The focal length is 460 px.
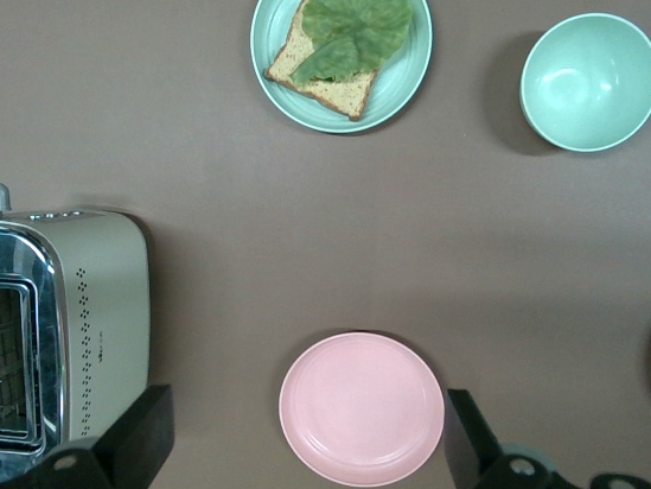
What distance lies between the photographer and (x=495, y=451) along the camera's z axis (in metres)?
0.114

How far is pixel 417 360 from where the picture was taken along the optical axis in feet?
1.779

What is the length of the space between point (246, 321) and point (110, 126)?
28.7 cm

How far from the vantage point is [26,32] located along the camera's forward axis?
555mm

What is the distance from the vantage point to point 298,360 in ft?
1.829

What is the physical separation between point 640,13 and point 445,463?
1.848 ft

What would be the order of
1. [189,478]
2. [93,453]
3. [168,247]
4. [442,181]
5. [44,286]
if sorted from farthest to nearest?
[189,478] > [168,247] > [442,181] > [44,286] > [93,453]

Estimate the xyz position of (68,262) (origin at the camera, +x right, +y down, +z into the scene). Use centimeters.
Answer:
(-23.3, 1.7, 42.0)

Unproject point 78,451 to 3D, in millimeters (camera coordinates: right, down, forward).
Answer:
(-59, 50, 112)

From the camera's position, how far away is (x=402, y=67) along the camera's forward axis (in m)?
0.508

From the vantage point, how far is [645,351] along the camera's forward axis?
0.525 meters

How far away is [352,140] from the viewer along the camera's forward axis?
1.740 feet

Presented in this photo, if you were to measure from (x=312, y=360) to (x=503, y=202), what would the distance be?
293 mm

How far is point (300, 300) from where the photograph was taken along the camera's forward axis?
1.846ft

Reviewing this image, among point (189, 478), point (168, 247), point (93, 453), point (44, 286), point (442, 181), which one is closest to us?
point (93, 453)

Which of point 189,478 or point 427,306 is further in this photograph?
point 189,478

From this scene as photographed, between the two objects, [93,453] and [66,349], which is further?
[66,349]

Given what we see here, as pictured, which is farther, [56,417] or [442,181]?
[442,181]

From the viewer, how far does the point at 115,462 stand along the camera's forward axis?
11.6 centimetres

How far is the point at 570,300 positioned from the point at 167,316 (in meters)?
0.489

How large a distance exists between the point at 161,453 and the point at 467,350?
465mm

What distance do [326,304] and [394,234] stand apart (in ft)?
0.386

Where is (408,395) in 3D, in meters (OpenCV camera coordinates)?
(0.101, 0.183, 0.556)
